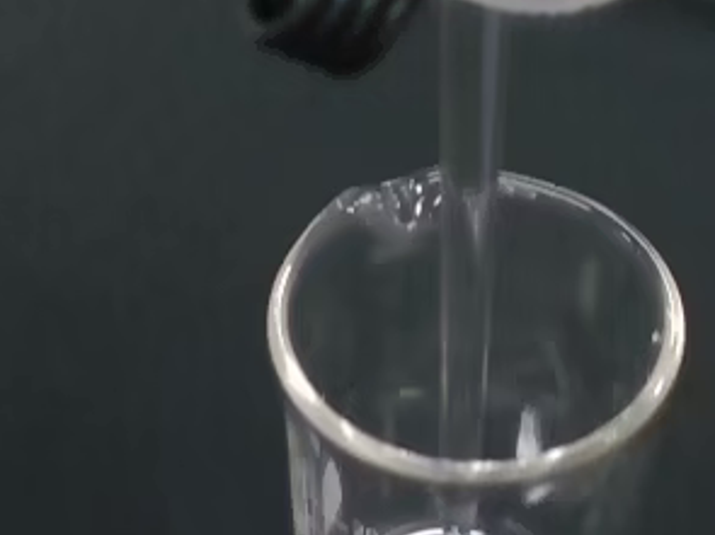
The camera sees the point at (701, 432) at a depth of 345 millimeters.
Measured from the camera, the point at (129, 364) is 363 millimeters away.
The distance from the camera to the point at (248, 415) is 351 millimeters.
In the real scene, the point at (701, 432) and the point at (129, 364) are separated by 139 millimeters, point to point.
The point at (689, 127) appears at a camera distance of 423 millimeters.
